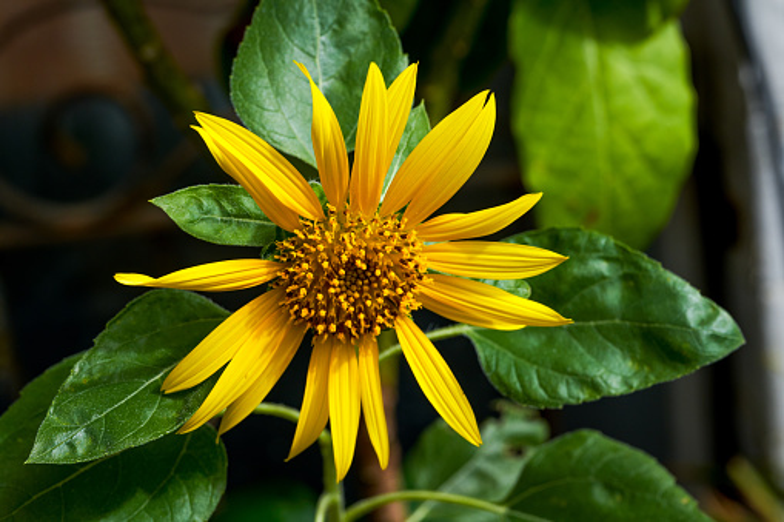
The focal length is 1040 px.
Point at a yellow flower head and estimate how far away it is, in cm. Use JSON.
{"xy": [356, 267], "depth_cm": 21.9}
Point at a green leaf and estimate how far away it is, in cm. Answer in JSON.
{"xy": [606, 325], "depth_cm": 23.5}
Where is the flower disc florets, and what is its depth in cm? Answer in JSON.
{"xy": [351, 273], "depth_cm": 22.0}
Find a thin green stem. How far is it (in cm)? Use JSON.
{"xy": [432, 337], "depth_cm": 24.3}
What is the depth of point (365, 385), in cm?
20.2
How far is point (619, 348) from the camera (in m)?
0.23
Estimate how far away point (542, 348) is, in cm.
23.7
